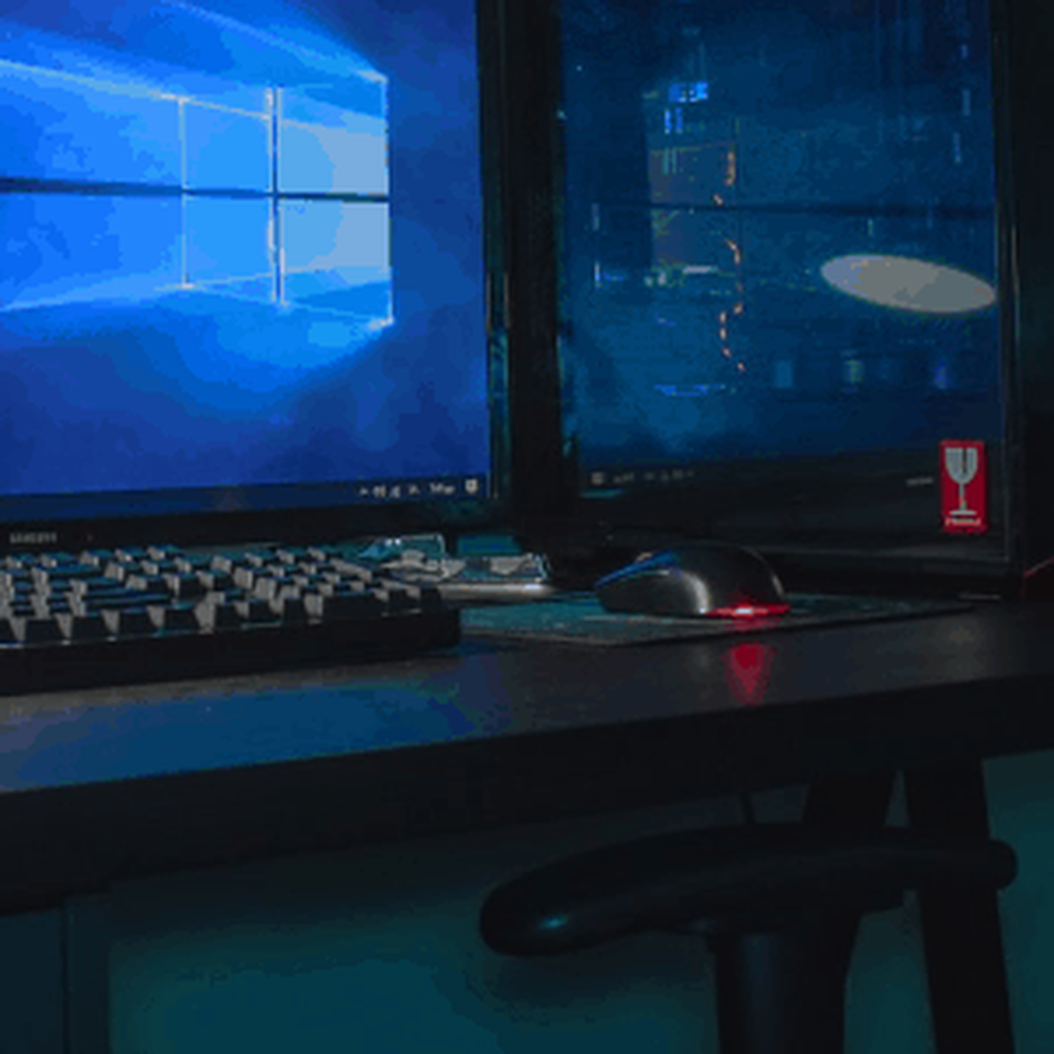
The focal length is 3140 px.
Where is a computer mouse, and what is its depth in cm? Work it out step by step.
Position in the image: (695, 583)
Endpoints: (597, 586), (782, 583)
Size in the image = sqrt((782 - 597)^2 + (586 - 583)^2) = 185 px
True size ≈ 9.7 cm
Depth = focal length * true size / size in the image = 3140 * 9.7 / 185 = 164.6 cm
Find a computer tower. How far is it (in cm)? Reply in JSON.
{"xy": [877, 204], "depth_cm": 186.4}
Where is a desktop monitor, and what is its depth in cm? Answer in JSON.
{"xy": [22, 246], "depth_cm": 179.7}
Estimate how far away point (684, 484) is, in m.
1.94
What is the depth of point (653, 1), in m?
1.99
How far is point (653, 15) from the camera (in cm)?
198.6
